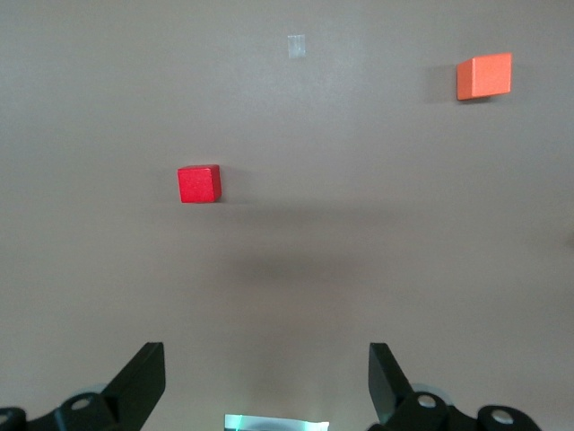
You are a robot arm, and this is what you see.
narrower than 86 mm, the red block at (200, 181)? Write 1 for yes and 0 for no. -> 1
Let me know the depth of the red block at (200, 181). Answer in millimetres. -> about 495 mm
